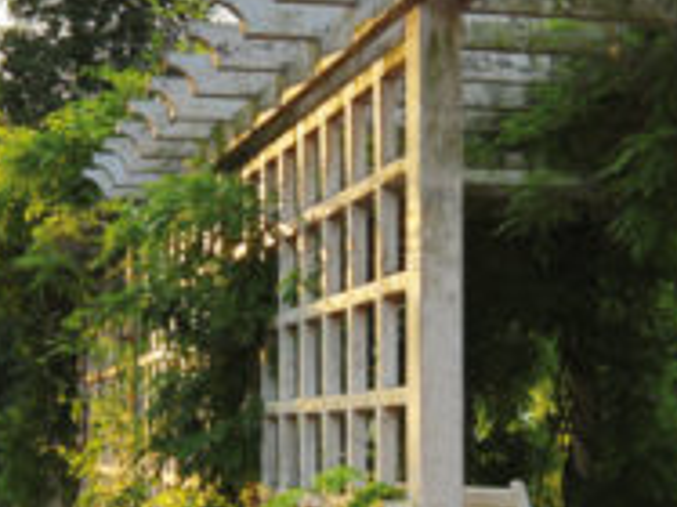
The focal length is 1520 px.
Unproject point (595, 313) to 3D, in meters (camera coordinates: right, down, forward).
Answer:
(1.44, 0.33, 8.80)

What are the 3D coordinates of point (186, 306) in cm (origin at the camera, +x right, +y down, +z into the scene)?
(-69, 24, 683)

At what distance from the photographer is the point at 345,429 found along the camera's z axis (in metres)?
5.71

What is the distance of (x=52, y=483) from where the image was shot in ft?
38.9

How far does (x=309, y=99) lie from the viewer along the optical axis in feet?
20.7

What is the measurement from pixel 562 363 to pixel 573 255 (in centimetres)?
75

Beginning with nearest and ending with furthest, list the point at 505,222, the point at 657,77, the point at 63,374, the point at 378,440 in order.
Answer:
the point at 378,440 < the point at 657,77 < the point at 505,222 < the point at 63,374

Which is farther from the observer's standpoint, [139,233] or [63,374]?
[63,374]

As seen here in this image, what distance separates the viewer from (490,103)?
281 inches

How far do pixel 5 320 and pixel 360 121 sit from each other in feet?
20.1

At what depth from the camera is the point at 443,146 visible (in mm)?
4928

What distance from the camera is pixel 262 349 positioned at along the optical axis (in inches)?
269

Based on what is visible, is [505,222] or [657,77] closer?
[657,77]

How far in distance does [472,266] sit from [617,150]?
173cm

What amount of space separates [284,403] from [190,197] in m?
1.02

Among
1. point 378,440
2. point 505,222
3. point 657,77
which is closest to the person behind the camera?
point 378,440

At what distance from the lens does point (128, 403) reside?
8.65 m

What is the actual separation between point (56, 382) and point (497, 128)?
503cm

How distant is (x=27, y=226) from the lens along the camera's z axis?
10.5 m

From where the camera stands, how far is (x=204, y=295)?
6758mm

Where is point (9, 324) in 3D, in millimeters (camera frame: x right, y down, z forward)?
(-2481, 534, 11304)

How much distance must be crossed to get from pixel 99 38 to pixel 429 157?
17.9m
